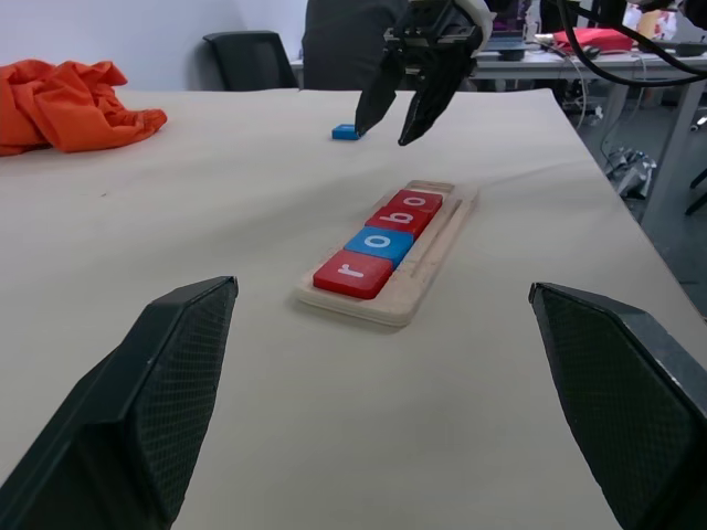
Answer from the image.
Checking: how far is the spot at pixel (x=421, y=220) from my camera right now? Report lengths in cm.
The spot at pixel (x=421, y=220) lies at roughly 25.1 cm from the camera.
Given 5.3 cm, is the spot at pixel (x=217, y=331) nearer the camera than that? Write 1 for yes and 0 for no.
0
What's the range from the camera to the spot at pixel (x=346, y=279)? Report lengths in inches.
The range from the camera to the spot at pixel (x=346, y=279) is 7.7 in.
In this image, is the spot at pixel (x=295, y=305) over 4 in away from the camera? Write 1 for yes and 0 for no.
1
